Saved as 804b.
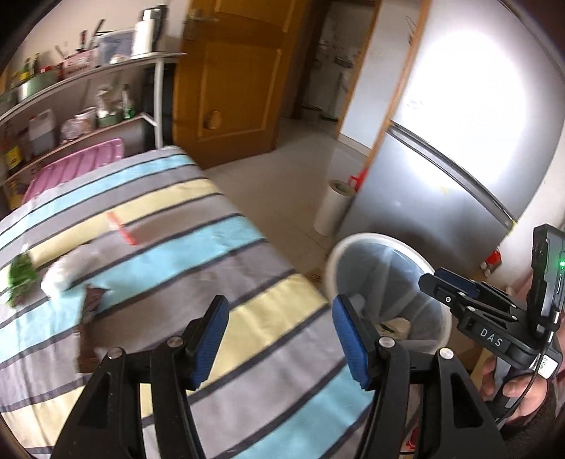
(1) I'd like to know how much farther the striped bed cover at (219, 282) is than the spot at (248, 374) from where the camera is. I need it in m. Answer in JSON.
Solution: {"result_m": 0.051}
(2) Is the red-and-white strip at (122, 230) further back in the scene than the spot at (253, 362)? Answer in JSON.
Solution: {"result": true}
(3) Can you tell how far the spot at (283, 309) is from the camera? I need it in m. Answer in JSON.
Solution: {"result_m": 0.193}
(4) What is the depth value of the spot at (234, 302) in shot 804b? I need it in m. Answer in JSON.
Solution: {"result_m": 0.187}
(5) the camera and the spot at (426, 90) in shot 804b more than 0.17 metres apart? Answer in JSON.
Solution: {"result": true}
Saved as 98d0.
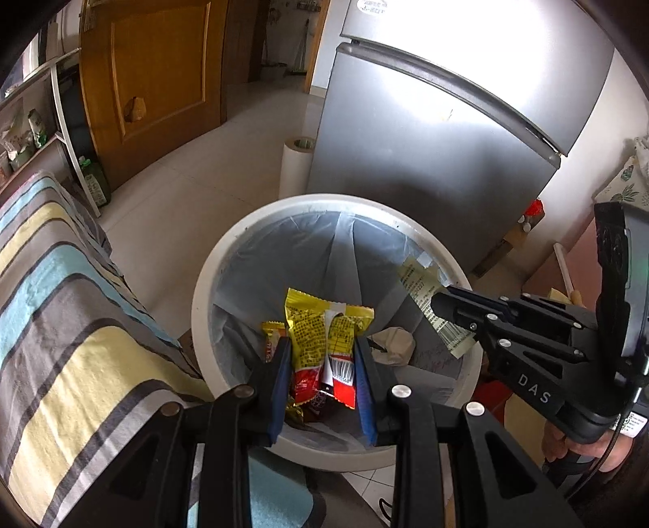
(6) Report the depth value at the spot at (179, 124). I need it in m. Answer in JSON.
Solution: {"result_m": 0.933}
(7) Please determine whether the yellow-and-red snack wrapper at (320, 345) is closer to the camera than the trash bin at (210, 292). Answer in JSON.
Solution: {"result": true}
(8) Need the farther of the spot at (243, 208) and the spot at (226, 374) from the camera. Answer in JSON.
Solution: {"result": "spot at (243, 208)"}
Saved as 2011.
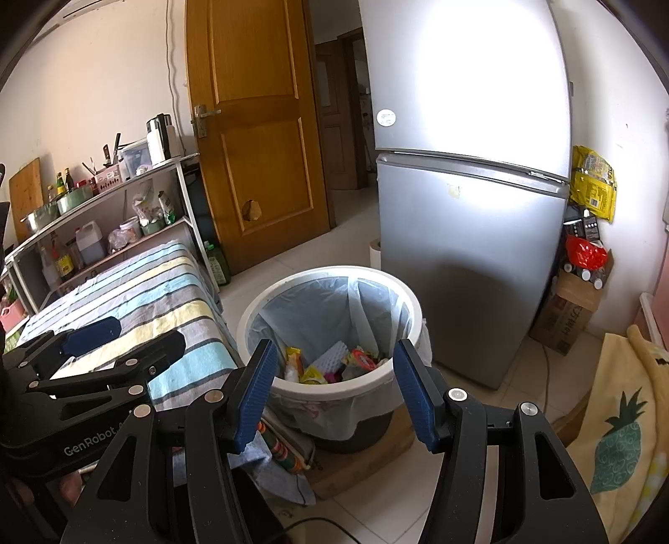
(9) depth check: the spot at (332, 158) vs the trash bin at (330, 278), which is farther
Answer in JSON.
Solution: {"result": "spot at (332, 158)"}
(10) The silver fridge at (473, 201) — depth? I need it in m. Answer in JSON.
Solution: {"result_m": 0.454}
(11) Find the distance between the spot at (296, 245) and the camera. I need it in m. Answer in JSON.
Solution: {"result_m": 1.649}
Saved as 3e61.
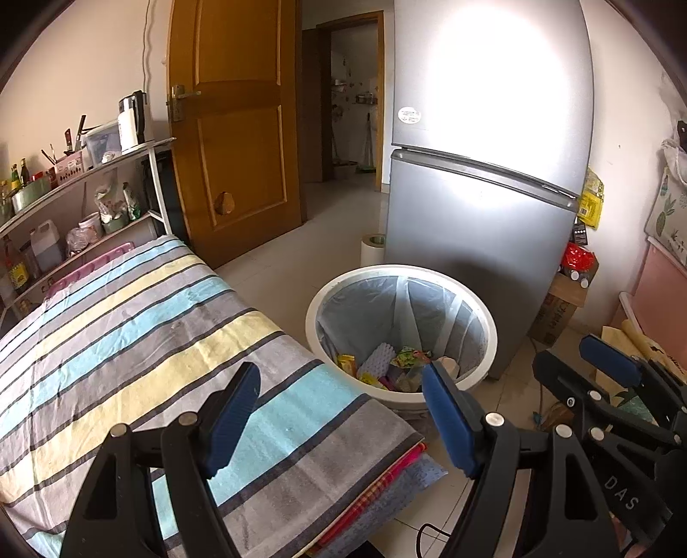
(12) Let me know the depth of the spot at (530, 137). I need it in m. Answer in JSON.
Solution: {"result_m": 0.360}
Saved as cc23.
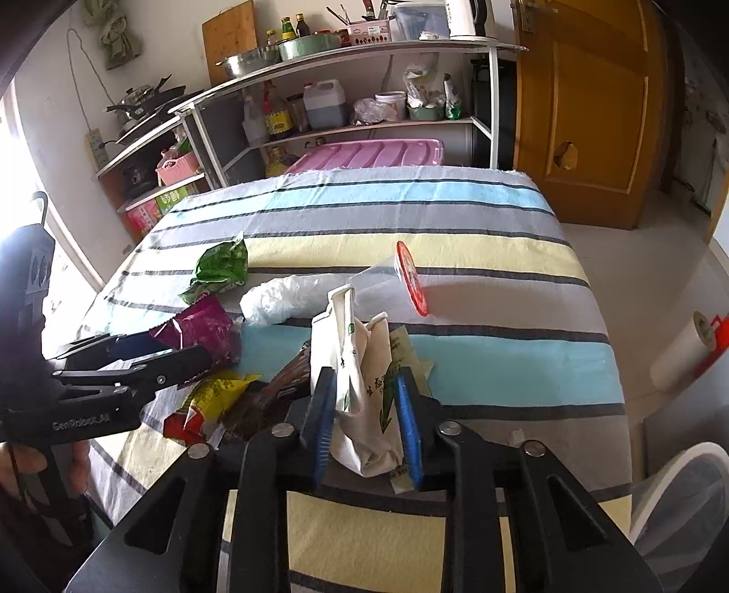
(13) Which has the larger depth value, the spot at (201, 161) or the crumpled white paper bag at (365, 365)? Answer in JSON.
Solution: {"result": "spot at (201, 161)"}
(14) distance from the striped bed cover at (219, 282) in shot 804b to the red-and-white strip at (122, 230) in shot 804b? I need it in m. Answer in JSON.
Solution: {"result_m": 0.141}
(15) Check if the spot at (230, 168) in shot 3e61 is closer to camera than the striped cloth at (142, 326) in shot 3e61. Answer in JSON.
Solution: {"result": false}
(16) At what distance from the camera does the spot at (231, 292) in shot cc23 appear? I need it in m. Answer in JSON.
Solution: {"result_m": 0.222}
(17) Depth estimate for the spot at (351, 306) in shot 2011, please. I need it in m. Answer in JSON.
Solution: {"result_m": 0.433}
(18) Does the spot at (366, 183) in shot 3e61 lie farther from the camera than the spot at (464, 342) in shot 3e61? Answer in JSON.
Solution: {"result": true}
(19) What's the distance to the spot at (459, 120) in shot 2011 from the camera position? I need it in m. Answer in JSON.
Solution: {"result_m": 0.396}
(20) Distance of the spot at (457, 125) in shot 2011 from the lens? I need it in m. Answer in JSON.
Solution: {"result_m": 0.403}
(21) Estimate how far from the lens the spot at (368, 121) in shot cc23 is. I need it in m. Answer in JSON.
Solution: {"result_m": 0.940}
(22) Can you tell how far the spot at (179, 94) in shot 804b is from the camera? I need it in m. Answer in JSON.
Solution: {"result_m": 0.793}
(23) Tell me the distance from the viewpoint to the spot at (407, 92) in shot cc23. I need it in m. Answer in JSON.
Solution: {"result_m": 0.891}
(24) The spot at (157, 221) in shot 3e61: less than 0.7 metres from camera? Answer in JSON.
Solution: {"result": false}
